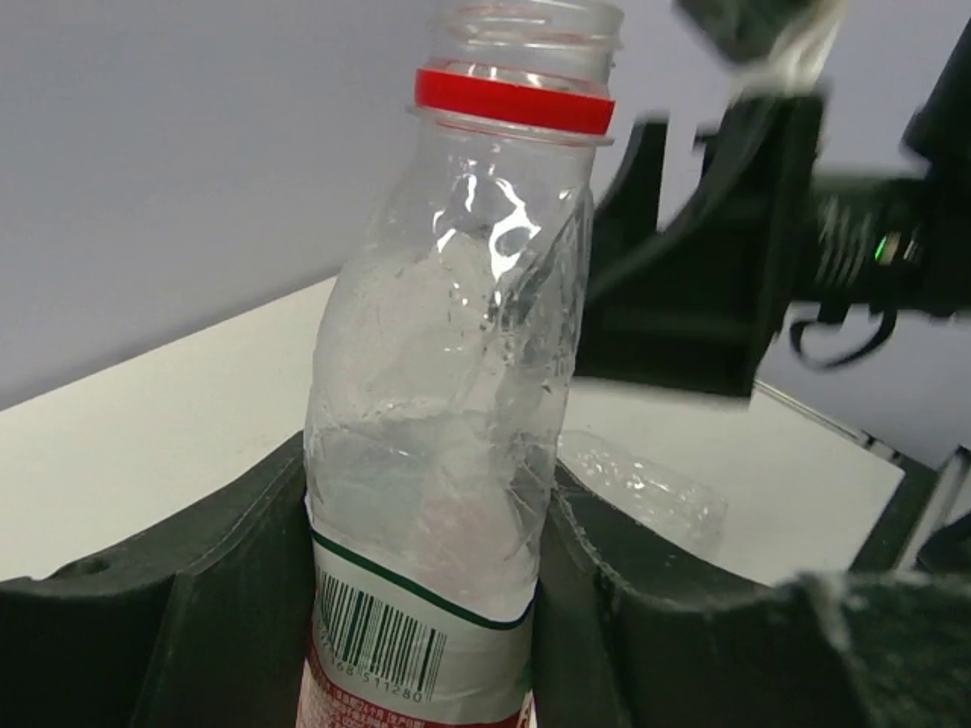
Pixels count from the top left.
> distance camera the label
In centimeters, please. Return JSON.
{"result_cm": 10.1}
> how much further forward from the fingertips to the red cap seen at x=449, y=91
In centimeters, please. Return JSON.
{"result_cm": 0.6}
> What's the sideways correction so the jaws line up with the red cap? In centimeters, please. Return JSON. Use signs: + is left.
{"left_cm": -0.6}
